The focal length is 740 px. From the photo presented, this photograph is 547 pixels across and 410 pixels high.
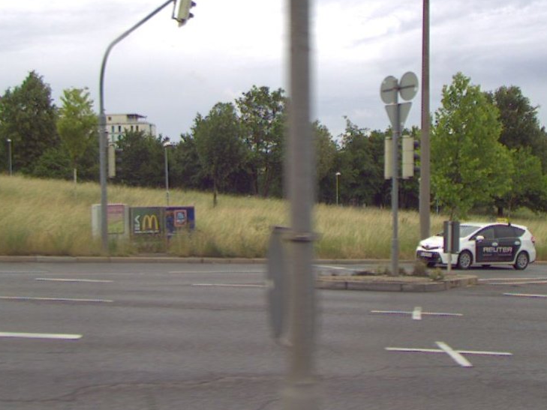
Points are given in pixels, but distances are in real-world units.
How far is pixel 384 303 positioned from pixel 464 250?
13646mm

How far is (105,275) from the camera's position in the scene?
561 inches

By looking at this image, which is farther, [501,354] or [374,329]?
[374,329]

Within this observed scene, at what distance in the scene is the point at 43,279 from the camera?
12841mm

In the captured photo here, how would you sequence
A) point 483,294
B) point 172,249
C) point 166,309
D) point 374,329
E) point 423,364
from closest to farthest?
1. point 423,364
2. point 374,329
3. point 166,309
4. point 483,294
5. point 172,249

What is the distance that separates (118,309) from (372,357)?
3.83 metres

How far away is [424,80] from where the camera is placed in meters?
28.9

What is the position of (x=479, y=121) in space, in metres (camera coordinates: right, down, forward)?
(9.95, -3.88, 36.57)

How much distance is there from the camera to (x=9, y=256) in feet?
61.8

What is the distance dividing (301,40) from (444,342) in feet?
20.9

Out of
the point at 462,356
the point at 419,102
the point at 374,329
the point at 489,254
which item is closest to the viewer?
the point at 462,356

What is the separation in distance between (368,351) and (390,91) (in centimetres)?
943

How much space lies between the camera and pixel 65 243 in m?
20.4

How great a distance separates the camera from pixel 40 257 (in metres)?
19.3

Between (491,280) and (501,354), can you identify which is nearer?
(501,354)

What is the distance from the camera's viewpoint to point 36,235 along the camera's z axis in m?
20.5

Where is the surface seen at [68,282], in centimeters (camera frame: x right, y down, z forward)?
(-358, 130, 1264)

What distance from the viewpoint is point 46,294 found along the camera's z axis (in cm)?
1073

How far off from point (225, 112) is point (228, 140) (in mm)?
1777

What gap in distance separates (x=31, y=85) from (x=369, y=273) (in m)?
67.0

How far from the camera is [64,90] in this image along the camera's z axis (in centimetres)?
3970

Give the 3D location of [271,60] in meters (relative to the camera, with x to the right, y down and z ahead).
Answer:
(-0.01, -0.53, 2.85)

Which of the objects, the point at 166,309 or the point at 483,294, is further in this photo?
the point at 483,294
